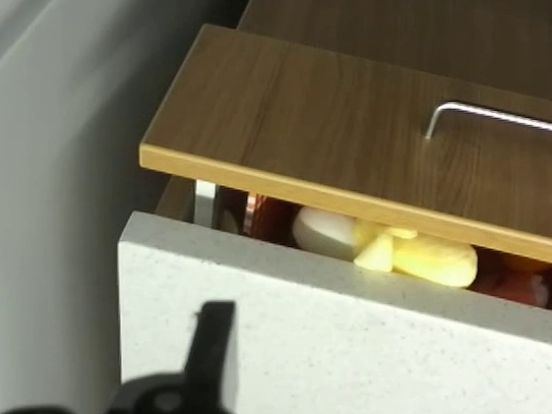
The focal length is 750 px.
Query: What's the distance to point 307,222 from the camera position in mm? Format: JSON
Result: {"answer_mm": 506}
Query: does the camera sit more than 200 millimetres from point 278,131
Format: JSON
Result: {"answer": true}
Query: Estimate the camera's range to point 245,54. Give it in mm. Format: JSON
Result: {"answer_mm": 537}
